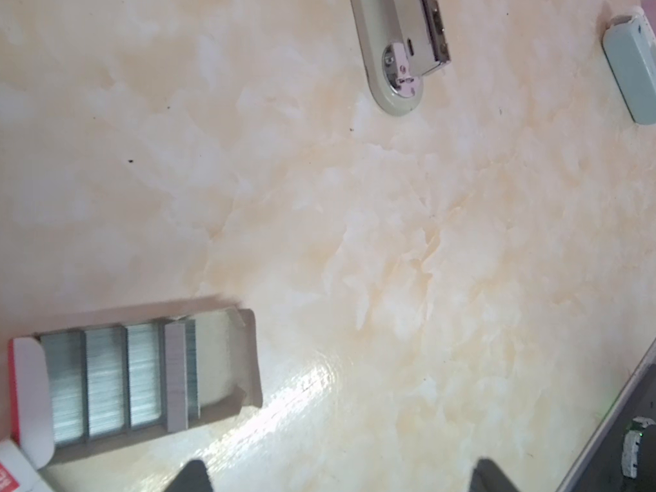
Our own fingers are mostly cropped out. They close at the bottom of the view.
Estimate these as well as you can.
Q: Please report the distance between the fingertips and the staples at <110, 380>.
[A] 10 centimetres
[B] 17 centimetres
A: [A] 10 centimetres
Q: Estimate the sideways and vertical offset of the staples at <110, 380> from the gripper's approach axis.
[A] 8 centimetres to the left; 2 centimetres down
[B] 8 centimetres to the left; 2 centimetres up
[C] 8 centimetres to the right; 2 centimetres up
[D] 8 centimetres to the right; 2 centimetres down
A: [A] 8 centimetres to the left; 2 centimetres down
